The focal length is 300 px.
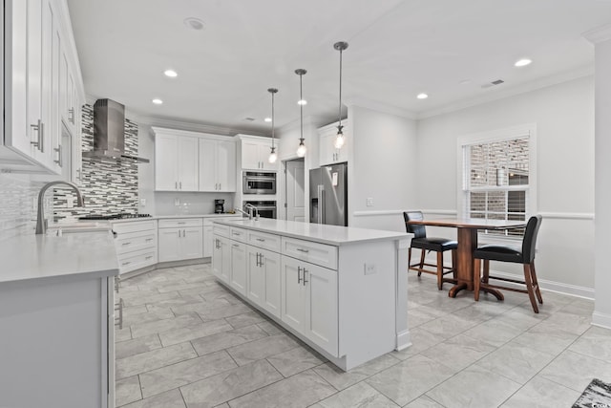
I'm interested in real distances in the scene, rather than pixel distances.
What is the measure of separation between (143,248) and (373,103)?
13.7 ft

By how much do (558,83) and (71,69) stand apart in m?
5.26

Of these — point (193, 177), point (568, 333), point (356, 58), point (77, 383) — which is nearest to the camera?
point (77, 383)

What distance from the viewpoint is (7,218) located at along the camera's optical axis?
191 centimetres

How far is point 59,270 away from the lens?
1.01 meters

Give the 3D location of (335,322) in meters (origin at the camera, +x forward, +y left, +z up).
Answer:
(1.98, -0.20, -0.77)

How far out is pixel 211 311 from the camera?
3137mm

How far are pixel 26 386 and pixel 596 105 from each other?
4177 millimetres

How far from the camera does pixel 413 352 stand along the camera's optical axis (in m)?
2.25

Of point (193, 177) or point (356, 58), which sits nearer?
point (356, 58)

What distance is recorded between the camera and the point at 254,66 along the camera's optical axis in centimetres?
338

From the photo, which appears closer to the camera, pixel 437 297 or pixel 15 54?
pixel 15 54

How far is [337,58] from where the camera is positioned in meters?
3.20

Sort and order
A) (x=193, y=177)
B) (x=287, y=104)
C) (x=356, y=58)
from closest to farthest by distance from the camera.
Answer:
1. (x=356, y=58)
2. (x=287, y=104)
3. (x=193, y=177)

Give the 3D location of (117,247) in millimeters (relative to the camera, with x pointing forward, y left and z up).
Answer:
(4203, 2591, -606)

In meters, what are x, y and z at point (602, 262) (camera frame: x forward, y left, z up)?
(2.72, -2.66, -0.52)

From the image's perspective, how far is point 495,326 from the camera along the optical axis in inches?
106

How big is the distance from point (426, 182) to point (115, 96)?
4.98 metres

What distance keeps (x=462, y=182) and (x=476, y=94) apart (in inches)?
50.4

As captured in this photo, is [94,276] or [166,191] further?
[166,191]

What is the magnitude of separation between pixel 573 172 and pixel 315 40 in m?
3.30

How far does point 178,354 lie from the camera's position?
2246 mm

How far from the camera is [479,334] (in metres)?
2.53
